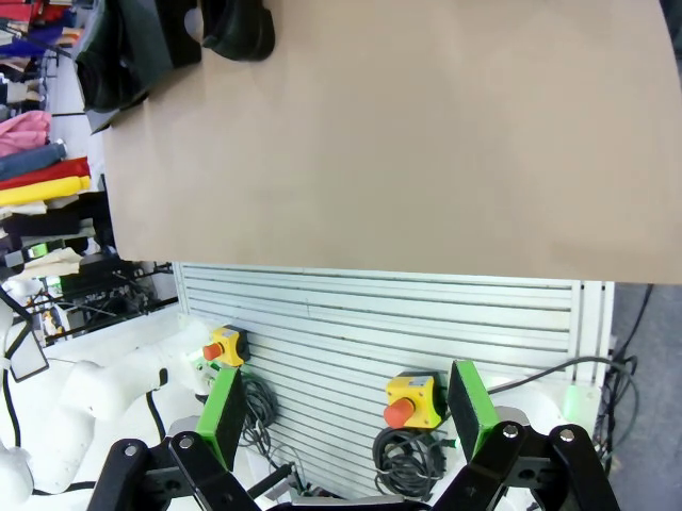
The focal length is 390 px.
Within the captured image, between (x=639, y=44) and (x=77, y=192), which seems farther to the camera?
(x=77, y=192)

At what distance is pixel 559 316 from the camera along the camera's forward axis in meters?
0.464

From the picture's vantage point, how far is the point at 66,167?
1.605 metres

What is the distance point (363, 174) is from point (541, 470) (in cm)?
39.6

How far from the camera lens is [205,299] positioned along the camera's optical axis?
0.987 metres

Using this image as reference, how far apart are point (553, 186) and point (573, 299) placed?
206 mm

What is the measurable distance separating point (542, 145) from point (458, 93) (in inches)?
3.95

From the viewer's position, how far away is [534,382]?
49.1cm

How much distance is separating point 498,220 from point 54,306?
3.522 meters

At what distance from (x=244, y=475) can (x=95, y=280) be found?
2.210m

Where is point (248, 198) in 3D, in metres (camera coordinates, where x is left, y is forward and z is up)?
(0.141, 0.578, 0.099)

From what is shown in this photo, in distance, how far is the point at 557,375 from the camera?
1.551 feet

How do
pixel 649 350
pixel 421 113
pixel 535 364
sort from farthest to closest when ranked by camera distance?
pixel 649 350 > pixel 535 364 > pixel 421 113

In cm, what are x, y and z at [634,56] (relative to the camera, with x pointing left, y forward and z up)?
(-26.5, 23.8, 18.6)

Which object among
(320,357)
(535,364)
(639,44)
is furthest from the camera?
(320,357)

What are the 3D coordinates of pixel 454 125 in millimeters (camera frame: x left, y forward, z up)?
(-116, 366, 141)

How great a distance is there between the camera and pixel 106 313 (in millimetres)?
3054

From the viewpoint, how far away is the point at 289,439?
0.905 meters

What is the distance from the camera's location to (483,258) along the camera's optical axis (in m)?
0.382

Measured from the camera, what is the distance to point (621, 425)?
94.5 cm

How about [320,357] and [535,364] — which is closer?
[535,364]

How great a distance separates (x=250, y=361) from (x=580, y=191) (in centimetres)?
81.9

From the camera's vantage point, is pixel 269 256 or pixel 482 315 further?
pixel 269 256
